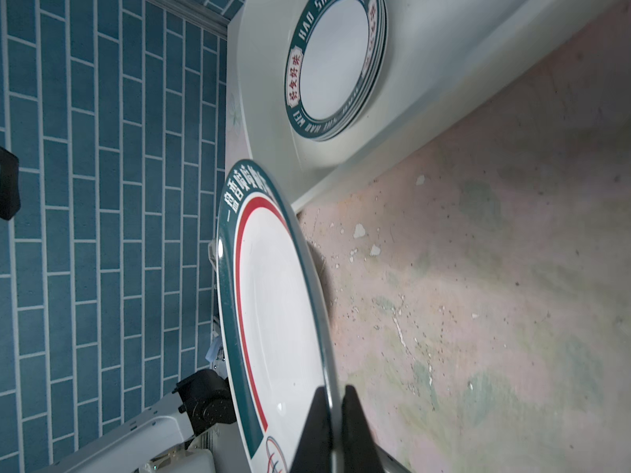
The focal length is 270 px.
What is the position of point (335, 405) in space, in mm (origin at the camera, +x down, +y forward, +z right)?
(46, 75, 6)

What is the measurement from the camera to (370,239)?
33.2cm

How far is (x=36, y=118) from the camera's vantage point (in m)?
0.547

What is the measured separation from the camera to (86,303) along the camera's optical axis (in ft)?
1.993

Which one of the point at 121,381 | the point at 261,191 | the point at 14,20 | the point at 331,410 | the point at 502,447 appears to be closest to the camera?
the point at 331,410

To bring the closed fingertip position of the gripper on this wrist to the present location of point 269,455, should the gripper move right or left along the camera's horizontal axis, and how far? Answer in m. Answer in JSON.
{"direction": "left", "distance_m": 0.032}

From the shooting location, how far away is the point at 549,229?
0.194 metres

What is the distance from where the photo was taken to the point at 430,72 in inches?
10.50

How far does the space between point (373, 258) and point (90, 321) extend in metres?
0.652

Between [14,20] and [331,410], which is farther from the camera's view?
[14,20]

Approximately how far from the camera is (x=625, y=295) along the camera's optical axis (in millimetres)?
162

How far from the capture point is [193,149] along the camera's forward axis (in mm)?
718

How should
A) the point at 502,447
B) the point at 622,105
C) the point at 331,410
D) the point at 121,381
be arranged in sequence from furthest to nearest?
the point at 121,381
the point at 502,447
the point at 622,105
the point at 331,410

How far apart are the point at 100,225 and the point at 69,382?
32.5cm

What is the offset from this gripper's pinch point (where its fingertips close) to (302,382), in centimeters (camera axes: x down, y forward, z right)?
(1.6, 4.1, -1.1)

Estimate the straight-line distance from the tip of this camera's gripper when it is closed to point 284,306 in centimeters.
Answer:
6.3

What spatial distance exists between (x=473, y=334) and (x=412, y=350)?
0.071 m

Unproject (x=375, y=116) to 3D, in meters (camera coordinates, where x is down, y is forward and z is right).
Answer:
(-0.134, 0.321, 0.073)

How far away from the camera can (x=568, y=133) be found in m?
0.187

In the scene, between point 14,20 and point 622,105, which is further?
point 14,20

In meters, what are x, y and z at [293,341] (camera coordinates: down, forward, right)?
(0.053, 0.142, -0.011)

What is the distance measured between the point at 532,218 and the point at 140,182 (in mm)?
741

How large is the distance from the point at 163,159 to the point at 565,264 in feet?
2.508

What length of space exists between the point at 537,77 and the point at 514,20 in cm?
9.4

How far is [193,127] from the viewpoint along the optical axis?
2.348 ft

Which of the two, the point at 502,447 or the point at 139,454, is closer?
the point at 502,447

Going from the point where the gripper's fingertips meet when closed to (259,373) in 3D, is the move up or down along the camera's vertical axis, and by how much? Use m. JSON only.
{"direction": "down", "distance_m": 0.033}
